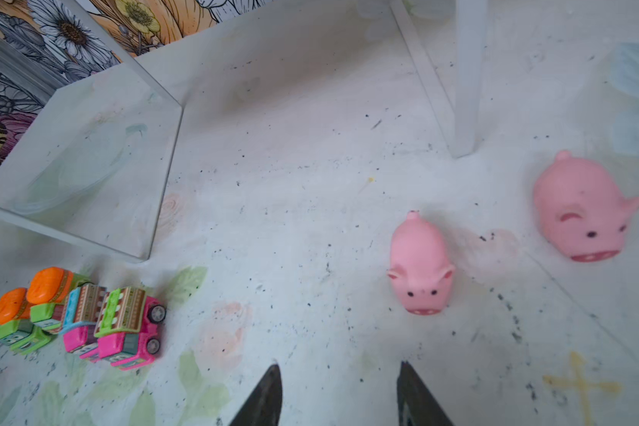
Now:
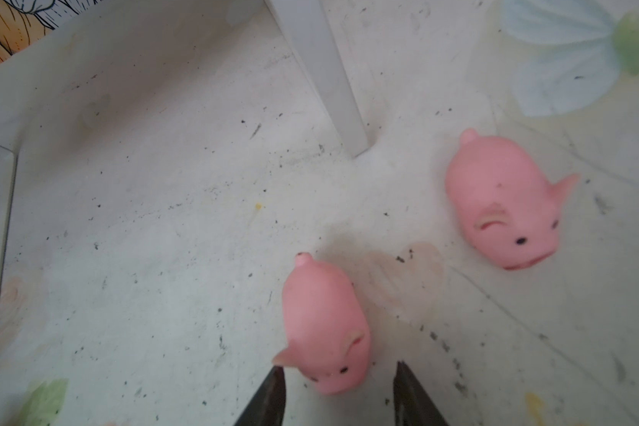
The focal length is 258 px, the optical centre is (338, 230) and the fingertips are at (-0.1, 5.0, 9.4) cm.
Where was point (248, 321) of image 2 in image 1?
[351, 257]
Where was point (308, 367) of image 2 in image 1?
[409, 282]
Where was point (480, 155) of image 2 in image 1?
[570, 169]
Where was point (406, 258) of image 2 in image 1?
[488, 238]
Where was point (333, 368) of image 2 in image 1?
[428, 287]
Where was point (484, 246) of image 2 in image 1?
[558, 239]
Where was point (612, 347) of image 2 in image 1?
out of view
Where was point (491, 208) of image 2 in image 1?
[571, 206]
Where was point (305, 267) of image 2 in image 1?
[414, 220]
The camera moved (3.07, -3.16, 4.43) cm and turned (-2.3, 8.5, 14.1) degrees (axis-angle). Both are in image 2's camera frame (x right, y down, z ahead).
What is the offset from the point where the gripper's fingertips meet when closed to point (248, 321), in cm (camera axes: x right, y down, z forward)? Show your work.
Same point in image 1: (351, 257)
Lens distortion: small
Without the rotation = (351, 257) rotated by (2.3, -8.5, -14.1) degrees = (318, 247)
Disparity in y = 247 - 321 = -74 px
Pixels from centre = 247 - 230 = 17 px
Depth = (focal length · move down - pixels from centre · move ahead) / disparity = (258 · (-3.16) - 17 · 4.43) / (-74) = (-815.28 - 75.31) / (-74) = -890.59 / (-74) = 12.0 cm
Right of the camera ≈ -4.2 cm
Down from the camera ≈ 3.9 cm
From the fingertips = (right, down, depth) - fingertips = (-4.2, 3.9, 12.0) - (-0.1, 5.0, 9.4) = (-4.1, -1.1, 2.6) cm
Between the fingers? no
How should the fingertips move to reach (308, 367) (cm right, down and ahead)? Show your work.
Same point in image 1: (409, 282)
Lens distortion: small
Without the rotation = (409, 282) rotated by (2.3, -8.5, -14.1) degrees = (378, 256)
Disparity in y = 256 - 367 = -111 px
Pixels from centre = 256 - 230 = 26 px
Depth = (focal length · move down - pixels from centre · move ahead) / disparity = (258 · (-3.16) - 26 · 4.43) / (-111) = (-815.28 - 115.18) / (-111) = -930.46 / (-111) = 8.4 cm
Right of the camera ≈ -1.0 cm
Down from the camera ≈ 4.1 cm
From the fingertips = (right, down, depth) - fingertips = (-1.0, 4.1, 8.4) - (-0.1, 5.0, 9.4) = (-0.9, -0.9, -1.0) cm
Between the fingers? maybe
